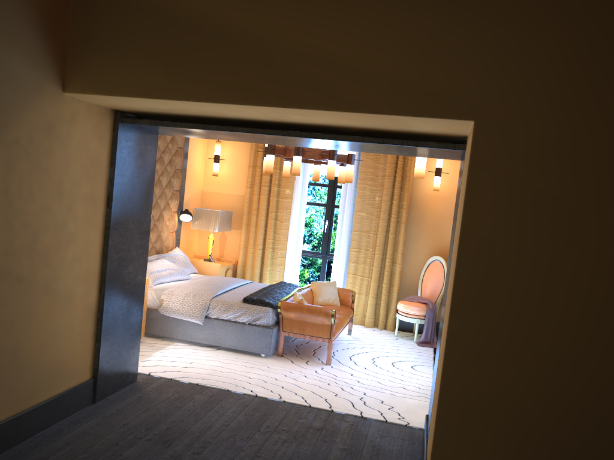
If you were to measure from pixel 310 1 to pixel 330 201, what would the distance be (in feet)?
17.0

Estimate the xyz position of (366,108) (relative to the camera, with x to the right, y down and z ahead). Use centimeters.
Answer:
(32, -72, 290)

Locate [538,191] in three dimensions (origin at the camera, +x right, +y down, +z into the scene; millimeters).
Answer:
(1183, -255, 2720)

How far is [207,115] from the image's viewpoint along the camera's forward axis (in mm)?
3649

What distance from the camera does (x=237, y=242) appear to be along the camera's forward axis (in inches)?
323

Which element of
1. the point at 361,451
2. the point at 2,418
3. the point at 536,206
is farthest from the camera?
the point at 361,451

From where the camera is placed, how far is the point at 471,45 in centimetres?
276

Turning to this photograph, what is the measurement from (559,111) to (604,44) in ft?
1.23

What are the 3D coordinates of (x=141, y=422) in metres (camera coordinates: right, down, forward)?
(-1.18, 1.29, 3.79)

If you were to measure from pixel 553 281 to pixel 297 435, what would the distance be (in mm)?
2124

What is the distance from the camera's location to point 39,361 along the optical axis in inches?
135

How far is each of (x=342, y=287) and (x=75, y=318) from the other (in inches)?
178

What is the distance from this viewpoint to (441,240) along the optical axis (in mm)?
7505

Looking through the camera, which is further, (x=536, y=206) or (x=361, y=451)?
(x=361, y=451)

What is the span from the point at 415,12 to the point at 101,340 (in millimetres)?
3114

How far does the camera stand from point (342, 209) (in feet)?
25.3

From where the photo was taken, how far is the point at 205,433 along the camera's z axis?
3731mm

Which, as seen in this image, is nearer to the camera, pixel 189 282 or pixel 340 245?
pixel 189 282

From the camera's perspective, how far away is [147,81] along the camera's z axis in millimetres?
3197

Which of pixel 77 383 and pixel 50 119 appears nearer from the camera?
pixel 50 119

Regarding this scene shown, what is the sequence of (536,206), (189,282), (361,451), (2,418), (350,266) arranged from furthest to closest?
(350,266)
(189,282)
(361,451)
(2,418)
(536,206)

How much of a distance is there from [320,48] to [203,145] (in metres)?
5.48

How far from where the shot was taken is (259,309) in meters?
5.61
